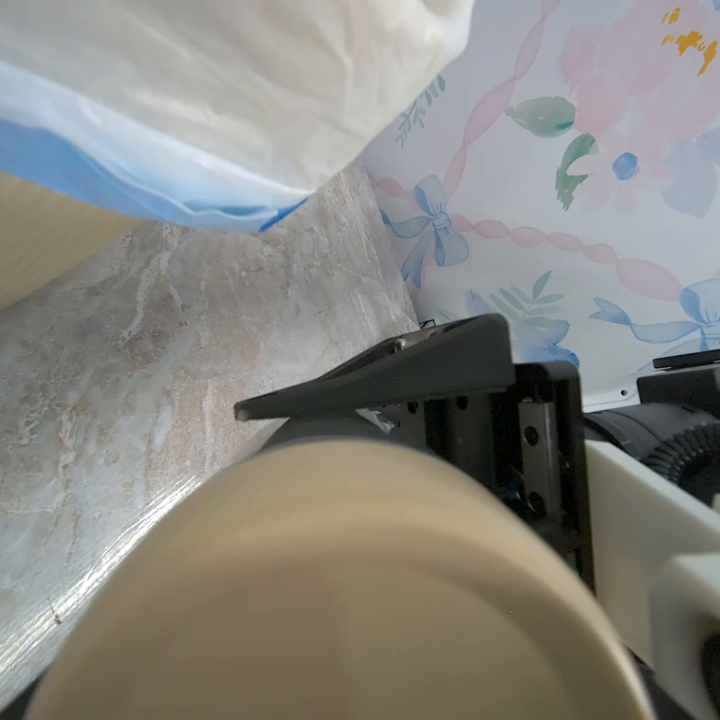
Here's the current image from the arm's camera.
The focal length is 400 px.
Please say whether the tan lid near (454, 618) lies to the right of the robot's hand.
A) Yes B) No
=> A)
